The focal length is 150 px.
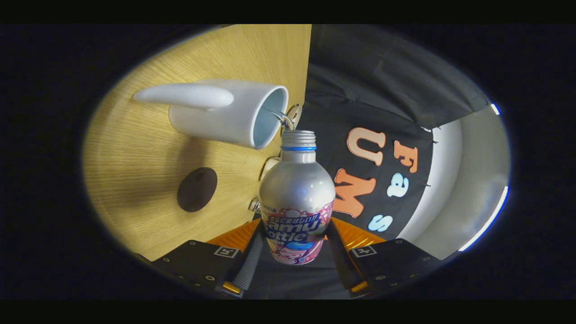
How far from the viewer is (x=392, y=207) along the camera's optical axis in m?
0.678

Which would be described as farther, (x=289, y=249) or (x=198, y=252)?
(x=289, y=249)

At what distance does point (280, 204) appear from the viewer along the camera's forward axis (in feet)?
0.318

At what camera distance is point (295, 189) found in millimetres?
96

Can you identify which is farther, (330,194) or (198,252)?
(330,194)

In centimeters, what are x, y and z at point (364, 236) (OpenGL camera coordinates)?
(5.6, -6.4, -8.9)

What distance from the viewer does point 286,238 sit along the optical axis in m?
0.106

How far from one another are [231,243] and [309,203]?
66mm

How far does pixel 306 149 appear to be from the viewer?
0.103m

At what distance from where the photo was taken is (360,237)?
88 millimetres

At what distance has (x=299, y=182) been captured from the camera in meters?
0.098

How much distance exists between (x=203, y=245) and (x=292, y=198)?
0.241 feet

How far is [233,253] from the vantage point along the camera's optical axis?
6.5 cm

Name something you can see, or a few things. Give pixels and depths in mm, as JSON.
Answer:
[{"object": "bottle", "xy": [297, 198], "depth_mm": 95}]

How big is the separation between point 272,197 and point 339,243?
6.4cm

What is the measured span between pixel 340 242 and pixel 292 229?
0.129 feet

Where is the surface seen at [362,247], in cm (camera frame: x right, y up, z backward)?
(4.5, -6.1, -7.0)
